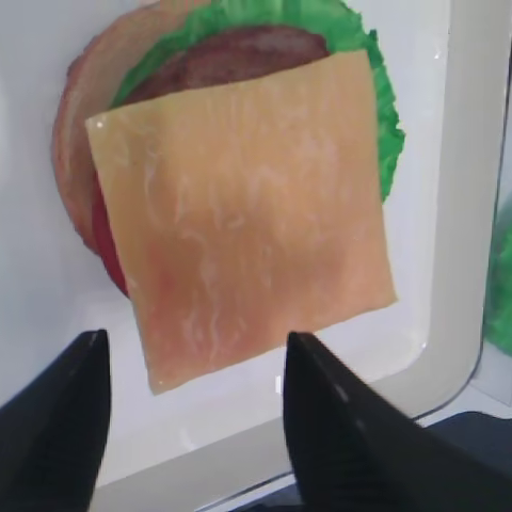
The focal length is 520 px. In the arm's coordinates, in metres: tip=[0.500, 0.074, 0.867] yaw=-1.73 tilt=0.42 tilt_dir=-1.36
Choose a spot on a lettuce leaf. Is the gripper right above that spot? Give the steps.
Lettuce leaf: pixel (328, 18)
Where the gripper would land: (154, 305)
Error right in the picture ≈ 0.071 m
Error up in the picture ≈ 0.084 m
Picture right, in the arm's axes = (cos(yaw), sin(yaw)) = (cos(-1.73), sin(-1.73)) = (-0.159, -0.987)
Picture up, in the arm's axes = (-sin(yaw), cos(yaw)) = (0.987, -0.159)
Move = error right × picture right + error up × picture up = 0.071 × (-0.159, -0.987) + 0.084 × (0.987, -0.159) = (0.072, -0.083) m
Target = tip + move = (0.500, 0.074) + (0.072, -0.083) = (0.572, -0.009) m
Length of the move = √(0.072² + (-0.083)²) = 0.110 m
Lined up (within 0.02 m)? 0.110 ≥ 0.02, so no
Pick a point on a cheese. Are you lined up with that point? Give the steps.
Cheese: pixel (240, 187)
Where the gripper would land: (154, 305)
Error right in the picture ≈ 0.026 m
Error up in the picture ≈ 0.033 m
Picture right, in the arm's axes = (cos(yaw), sin(yaw)) = (cos(-1.73), sin(-1.73)) = (-0.159, -0.987)
Picture up, in the arm's axes = (-sin(yaw), cos(yaw)) = (0.987, -0.159)
Move = error right × picture right + error up × picture up = 0.026 × (-0.159, -0.987) + 0.033 × (0.987, -0.159) = (0.028, -0.031) m
Target = tip + move = (0.500, 0.074) + (0.028, -0.031) = (0.528, 0.043) m
Length of the move = √(0.028² + (-0.031)²) = 0.042 m
Lined up (within 0.02 m)? 0.042 ≥ 0.02, so no
